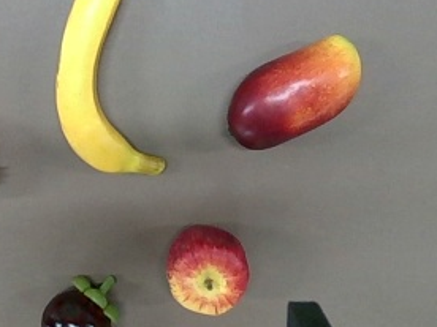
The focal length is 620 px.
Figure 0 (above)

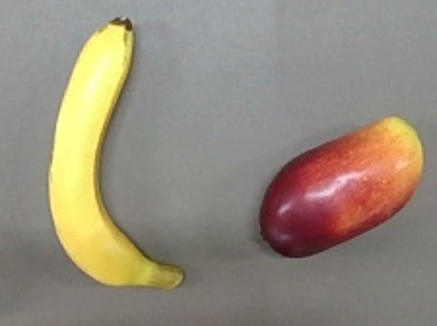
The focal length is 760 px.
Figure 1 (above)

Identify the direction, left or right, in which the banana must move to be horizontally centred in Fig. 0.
right

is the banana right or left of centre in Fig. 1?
left

